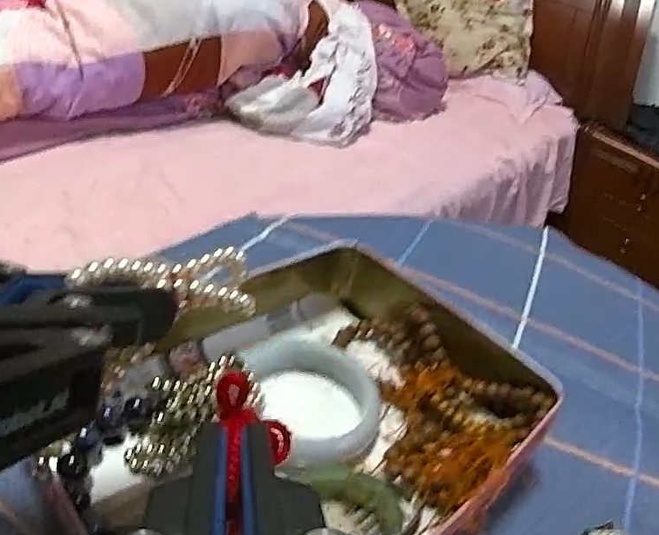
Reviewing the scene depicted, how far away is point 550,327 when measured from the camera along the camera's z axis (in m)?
0.33

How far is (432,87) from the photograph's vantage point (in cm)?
120.5

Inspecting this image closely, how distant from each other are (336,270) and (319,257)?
22 millimetres

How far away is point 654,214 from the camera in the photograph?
140.2cm

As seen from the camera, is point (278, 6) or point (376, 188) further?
point (278, 6)

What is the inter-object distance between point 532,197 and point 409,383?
3.739 ft

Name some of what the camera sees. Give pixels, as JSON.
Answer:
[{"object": "red cord", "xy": [236, 406]}]

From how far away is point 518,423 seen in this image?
0.23 metres

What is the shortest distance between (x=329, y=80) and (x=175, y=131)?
31.6 cm

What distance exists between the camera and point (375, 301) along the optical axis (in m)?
0.30

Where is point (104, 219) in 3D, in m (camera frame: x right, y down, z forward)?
(-0.283, -0.064, 0.637)

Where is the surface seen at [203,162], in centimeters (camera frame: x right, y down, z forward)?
(-19.4, -16.7, 82.0)

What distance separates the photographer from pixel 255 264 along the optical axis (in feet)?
1.08

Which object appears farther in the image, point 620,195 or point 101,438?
point 620,195

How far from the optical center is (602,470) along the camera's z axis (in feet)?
0.78

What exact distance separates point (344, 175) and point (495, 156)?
0.42 m

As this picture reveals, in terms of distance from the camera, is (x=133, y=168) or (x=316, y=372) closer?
(x=316, y=372)

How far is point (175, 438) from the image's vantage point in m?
0.20
